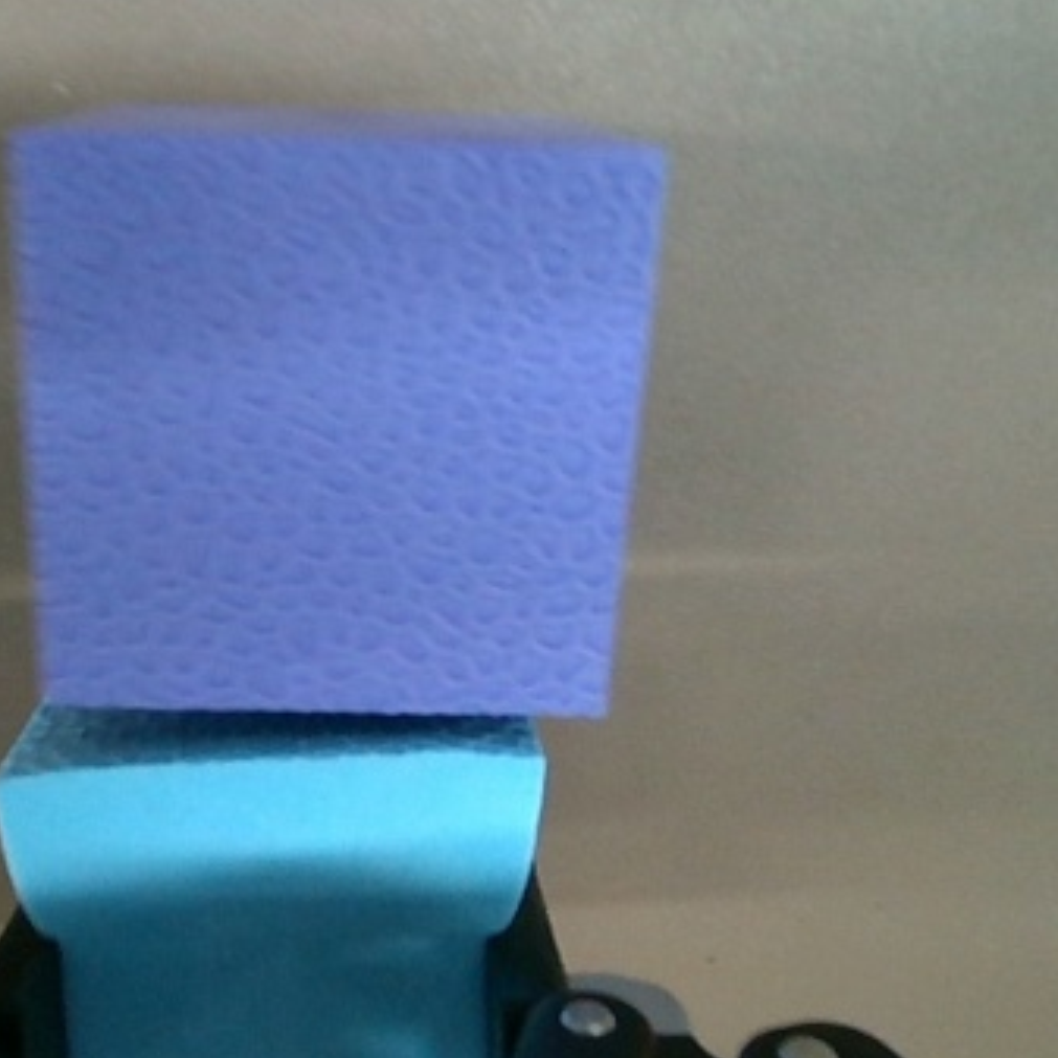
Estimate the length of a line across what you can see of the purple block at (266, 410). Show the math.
Real size ≈ 5.7 cm
Edges: (30, 405), (636, 418)
Apparent size = √((636 − 30)² + (418 − 405)²) = 606 px
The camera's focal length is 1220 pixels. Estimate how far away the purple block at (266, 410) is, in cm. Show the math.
Depth = focal length × real size / apparent size = 1220 × 5.7 / 606 = 11.5 cm
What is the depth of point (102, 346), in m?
0.114
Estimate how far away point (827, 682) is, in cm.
19.5
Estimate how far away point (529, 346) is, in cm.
11.3
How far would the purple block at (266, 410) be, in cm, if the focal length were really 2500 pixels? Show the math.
Depth = focal length × real size / apparent size = 2500 × 5.7 / 606 = 23.5 cm
